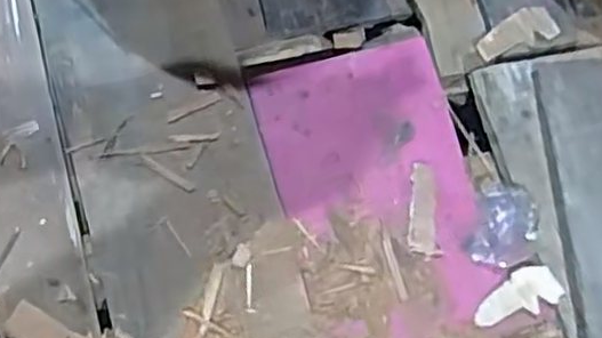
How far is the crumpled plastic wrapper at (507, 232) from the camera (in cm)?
71.3
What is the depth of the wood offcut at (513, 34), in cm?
75.8
